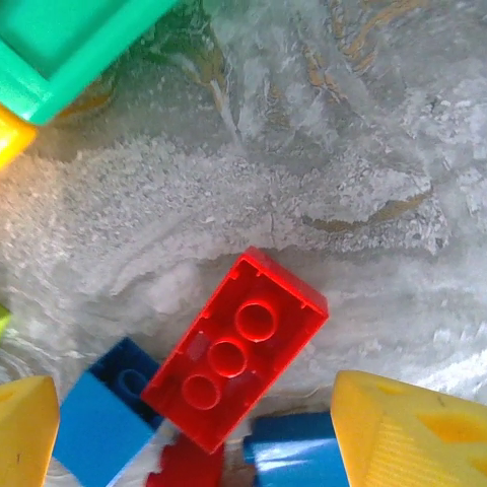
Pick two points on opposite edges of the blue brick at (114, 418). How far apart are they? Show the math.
Actual span ≈ 3.1 cm
Edges: (75, 385), (144, 444)
Span in the image = √((144 − 75)² + (444 − 385)²) = 91 px
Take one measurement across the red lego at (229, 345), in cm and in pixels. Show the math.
Actual span ≈ 3.1 cm
Edges: (196, 319), (273, 380)
Span in the image = √((273 − 196)² + (380 − 319)²) = 98 px
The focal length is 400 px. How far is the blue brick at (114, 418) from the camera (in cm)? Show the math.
Depth = focal length × actual span / span in the image = 400 × 3.1 / 91 = 13.6 cm
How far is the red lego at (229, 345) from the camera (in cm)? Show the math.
Depth = focal length × actual span / span in the image = 400 × 3.1 / 98 = 12.7 cm
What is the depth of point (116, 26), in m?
0.110
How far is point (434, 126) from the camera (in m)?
0.120
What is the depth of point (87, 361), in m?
0.170
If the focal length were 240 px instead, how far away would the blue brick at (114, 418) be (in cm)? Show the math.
Depth = focal length × actual span / span in the image = 240 × 3.1 / 91 = 8.2 cm
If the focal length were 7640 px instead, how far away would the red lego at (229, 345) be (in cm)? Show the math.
Depth = focal length × actual span / span in the image = 7640 × 3.1 / 98 = 241.7 cm
